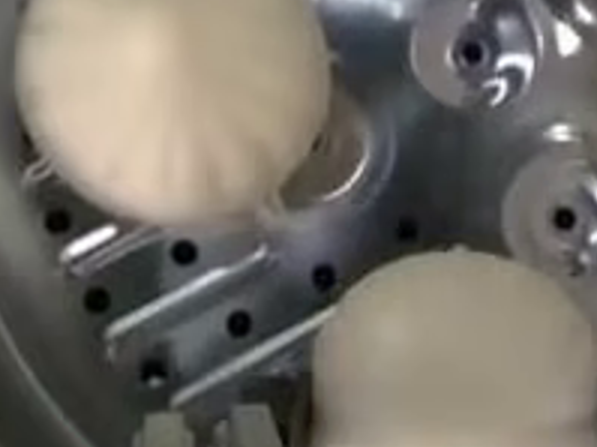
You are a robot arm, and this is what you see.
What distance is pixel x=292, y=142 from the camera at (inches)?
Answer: Maybe 9.4 inches.
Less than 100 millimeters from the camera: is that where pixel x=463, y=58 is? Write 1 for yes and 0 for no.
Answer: 0
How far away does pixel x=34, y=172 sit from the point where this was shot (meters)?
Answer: Depth: 0.262 meters.
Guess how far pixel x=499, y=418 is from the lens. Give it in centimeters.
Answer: It's roughly 22.4 centimeters from the lens.
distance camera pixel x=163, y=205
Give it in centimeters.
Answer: That's 23.5 centimeters.
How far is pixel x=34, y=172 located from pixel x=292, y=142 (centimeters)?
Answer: Somewhere around 7.0 centimeters.
